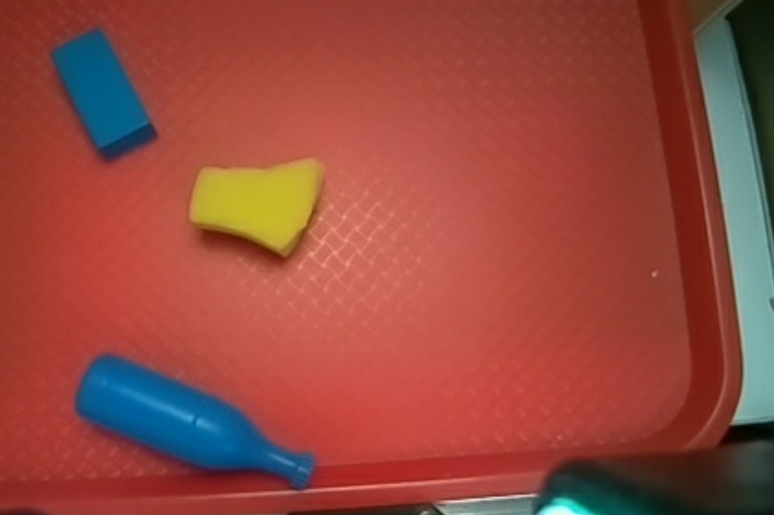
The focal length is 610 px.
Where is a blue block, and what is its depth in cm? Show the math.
Position in the image: (103, 92)
Edges: (76, 108), (129, 80)
Size in the image = √((129 − 76)² + (108 − 80)²) = 60 px
Real size ≈ 2.9 cm
Depth = focal length × real size ÷ size in the image = 610 × 2.9 ÷ 60 = 29.5 cm
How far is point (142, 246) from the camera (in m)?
0.29
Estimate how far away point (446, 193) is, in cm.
29.3
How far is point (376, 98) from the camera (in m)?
0.30
